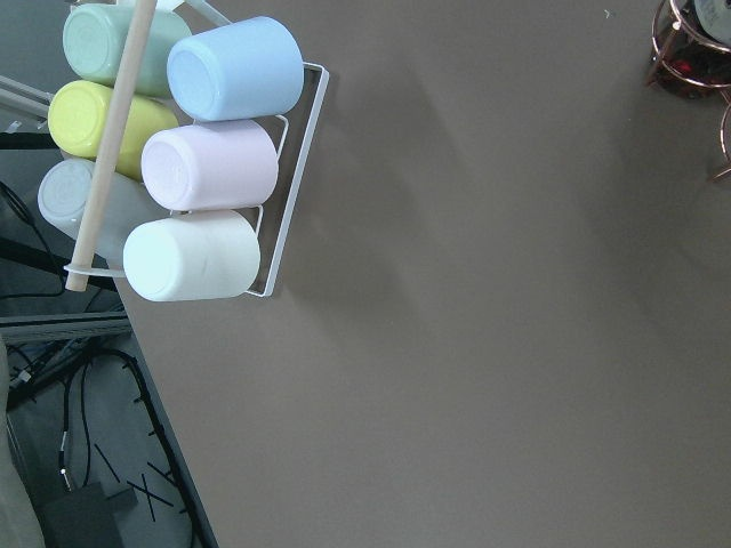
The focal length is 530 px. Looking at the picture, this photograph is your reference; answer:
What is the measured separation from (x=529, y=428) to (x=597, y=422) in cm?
5.4

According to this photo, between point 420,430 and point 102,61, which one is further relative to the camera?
point 420,430

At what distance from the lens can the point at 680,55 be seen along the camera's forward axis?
367 mm

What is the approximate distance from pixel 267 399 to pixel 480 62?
0.376 meters

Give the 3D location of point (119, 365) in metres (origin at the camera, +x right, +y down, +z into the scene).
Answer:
(-0.688, 0.248, 1.481)

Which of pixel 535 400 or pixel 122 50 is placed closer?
pixel 122 50

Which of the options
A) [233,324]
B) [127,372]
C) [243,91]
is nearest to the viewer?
[243,91]

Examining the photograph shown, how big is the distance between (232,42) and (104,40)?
4.12 inches

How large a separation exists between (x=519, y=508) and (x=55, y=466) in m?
1.542

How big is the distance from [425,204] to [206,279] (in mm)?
205

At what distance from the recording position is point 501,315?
460mm

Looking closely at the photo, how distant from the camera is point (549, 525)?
17.51 inches

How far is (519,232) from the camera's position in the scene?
1.496ft

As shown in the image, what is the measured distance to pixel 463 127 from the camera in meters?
0.473

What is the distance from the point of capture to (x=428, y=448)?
0.479 m

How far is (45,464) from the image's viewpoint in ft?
5.098

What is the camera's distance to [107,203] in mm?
422

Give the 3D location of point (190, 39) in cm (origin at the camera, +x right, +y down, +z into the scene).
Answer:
(-12.3, -16.6, 37.0)

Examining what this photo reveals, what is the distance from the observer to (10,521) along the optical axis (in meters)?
0.941

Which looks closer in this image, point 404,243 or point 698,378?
point 698,378

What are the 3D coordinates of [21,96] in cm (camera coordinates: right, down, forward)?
(-36.3, -19.0, 55.6)

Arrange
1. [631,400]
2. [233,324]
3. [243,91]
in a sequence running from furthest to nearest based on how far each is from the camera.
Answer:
[233,324]
[631,400]
[243,91]
